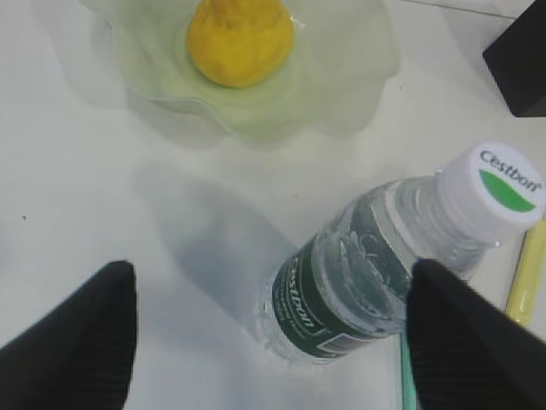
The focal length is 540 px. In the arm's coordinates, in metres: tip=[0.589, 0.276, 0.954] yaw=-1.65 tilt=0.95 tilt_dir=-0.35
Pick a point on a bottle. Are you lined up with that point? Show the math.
Bottle: at (335, 298)
Spot straight below the gripper: (128, 400)
Offset right in the image ≈ 0.069 m
Offset up in the image ≈ 0.035 m
Image right, in the arm's axes = (cos(yaw), sin(yaw)) = (cos(-1.65), sin(-1.65)) = (-0.079, -0.997)
Image up, in the arm's axes = (-sin(yaw), cos(yaw)) = (0.997, -0.079)
Move = offset right × image right + offset up × image up = 0.069 × (-0.079, -0.997) + 0.035 × (0.997, -0.079) = (0.029, -0.072) m
New position = tip + move = (0.589, 0.276) + (0.029, -0.072) = (0.618, 0.204) m
Distance to move = √(0.029² + (-0.072)²) = 0.078 m
Lined up (within 0.02 m)? 0.078 ≥ 0.02, so no
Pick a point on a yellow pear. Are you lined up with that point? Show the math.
Yellow pear: at (242, 31)
Spot straight below the gripper: (128, 400)
Offset right in the image ≈ 0.032 m
Offset up in the image ≈ 0.210 m
Image right, in the arm's axes = (cos(yaw), sin(yaw)) = (cos(-1.65), sin(-1.65)) = (-0.079, -0.997)
Image up, in the arm's axes = (-sin(yaw), cos(yaw)) = (0.997, -0.079)
Move = offset right × image right + offset up × image up = 0.032 × (-0.079, -0.997) + 0.210 × (0.997, -0.079) = (0.207, -0.048) m
New position = tip + move = (0.589, 0.276) + (0.207, -0.048) = (0.796, 0.228) m
Distance to move = √(0.207² + (-0.048)²) = 0.212 m
Lined up (within 0.02 m)? 0.212 ≥ 0.02, so no
